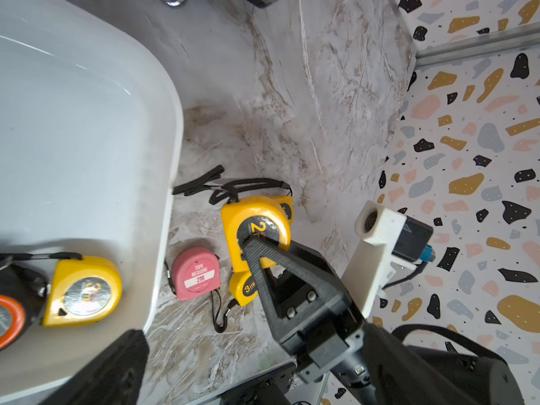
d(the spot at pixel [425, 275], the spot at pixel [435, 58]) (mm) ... 492
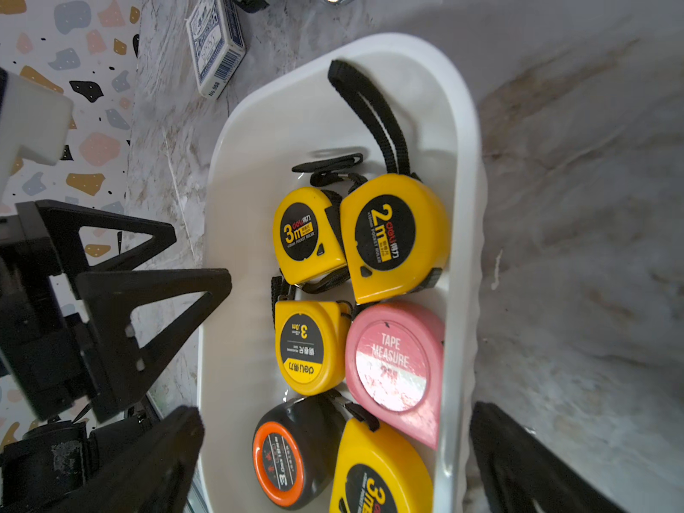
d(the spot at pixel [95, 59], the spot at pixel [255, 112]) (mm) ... 557
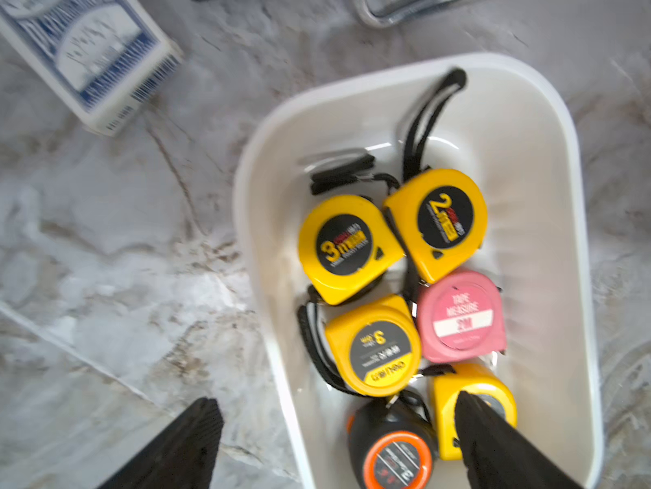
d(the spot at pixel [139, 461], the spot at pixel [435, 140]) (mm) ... 205
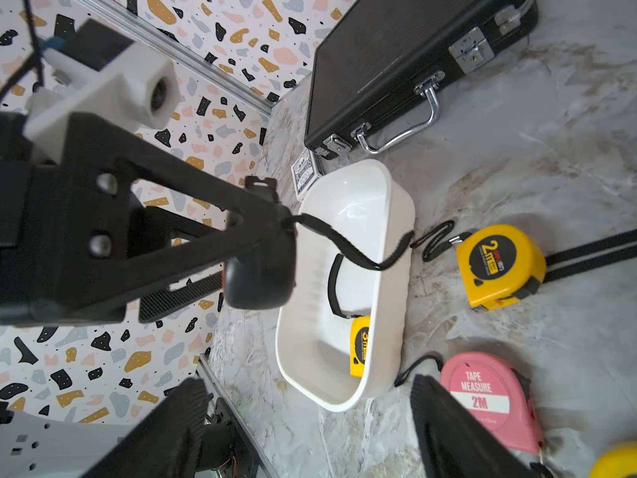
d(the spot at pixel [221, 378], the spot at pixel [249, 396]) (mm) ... 149
